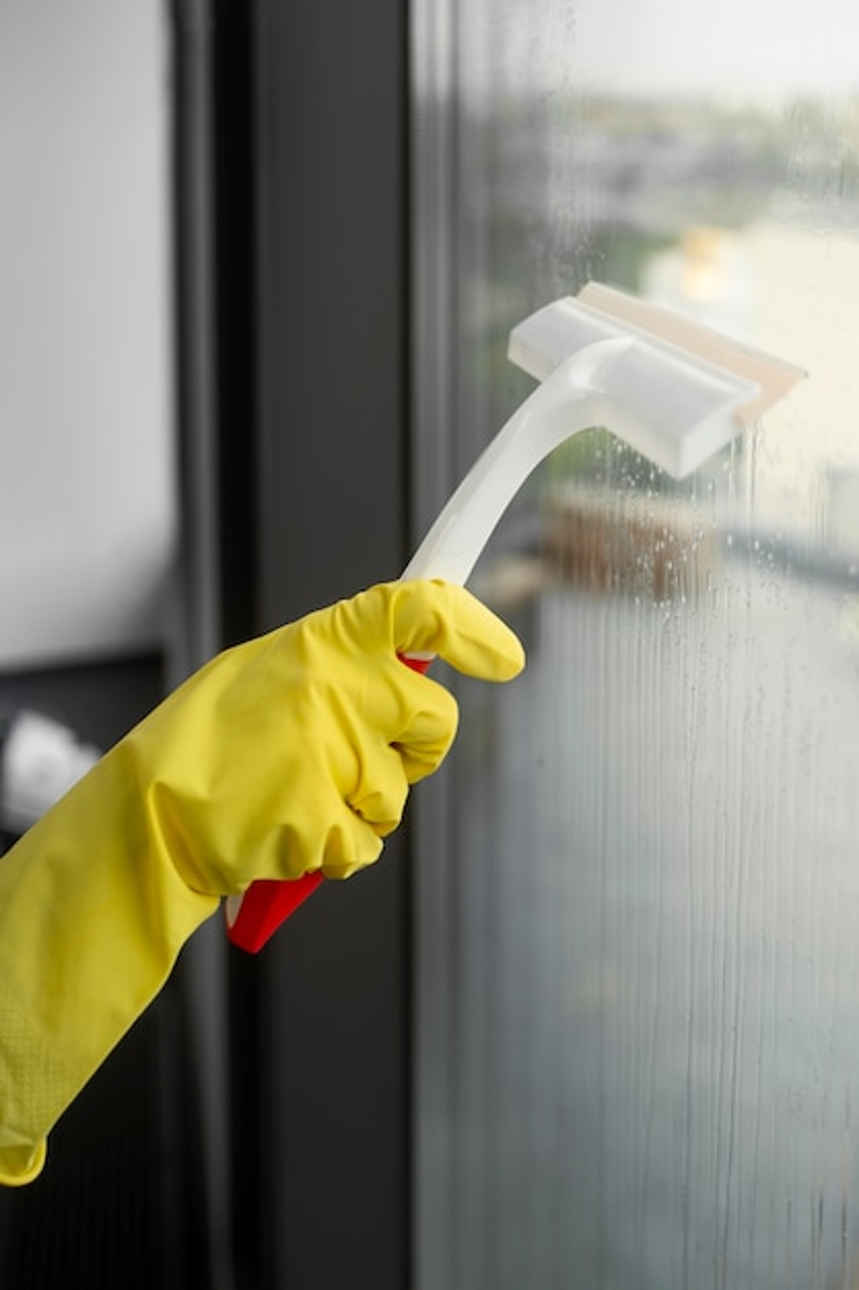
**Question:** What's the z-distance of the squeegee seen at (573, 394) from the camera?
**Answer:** Approx. 80.0 centimetres.

